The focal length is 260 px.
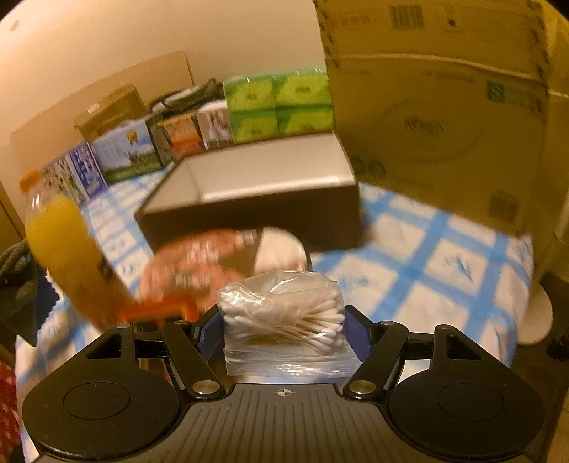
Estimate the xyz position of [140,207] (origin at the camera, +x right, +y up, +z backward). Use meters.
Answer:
(-0.236, 0.064, -0.393)

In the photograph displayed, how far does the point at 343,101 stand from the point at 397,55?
0.507 ft

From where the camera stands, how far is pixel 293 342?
130 millimetres

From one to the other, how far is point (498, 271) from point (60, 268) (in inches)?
23.49

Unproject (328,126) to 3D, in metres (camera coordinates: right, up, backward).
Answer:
(0.096, 0.254, -0.525)

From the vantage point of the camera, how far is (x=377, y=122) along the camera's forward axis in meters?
0.427

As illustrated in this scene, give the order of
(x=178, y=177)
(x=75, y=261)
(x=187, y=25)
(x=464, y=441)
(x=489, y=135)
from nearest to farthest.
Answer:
(x=464, y=441)
(x=75, y=261)
(x=489, y=135)
(x=178, y=177)
(x=187, y=25)

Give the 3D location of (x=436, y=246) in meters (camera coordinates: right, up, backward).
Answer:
(0.239, 0.000, -0.368)

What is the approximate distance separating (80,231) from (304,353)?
296 millimetres

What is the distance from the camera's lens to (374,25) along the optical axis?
0.300m

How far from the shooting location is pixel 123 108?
1201 mm

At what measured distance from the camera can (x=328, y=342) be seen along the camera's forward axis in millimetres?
127

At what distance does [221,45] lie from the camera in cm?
124.6

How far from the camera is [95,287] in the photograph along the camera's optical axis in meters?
0.276

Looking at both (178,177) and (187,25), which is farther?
(187,25)

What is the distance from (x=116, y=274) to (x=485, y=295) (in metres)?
0.512

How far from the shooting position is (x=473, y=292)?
0.291 m

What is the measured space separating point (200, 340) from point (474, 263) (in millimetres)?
393

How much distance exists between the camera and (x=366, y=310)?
31.4 cm

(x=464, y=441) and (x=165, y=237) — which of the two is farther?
(x=165, y=237)

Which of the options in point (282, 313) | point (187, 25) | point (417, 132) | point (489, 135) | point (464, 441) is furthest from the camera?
point (187, 25)

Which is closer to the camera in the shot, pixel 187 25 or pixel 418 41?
pixel 418 41

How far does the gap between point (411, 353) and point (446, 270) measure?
0.313 meters
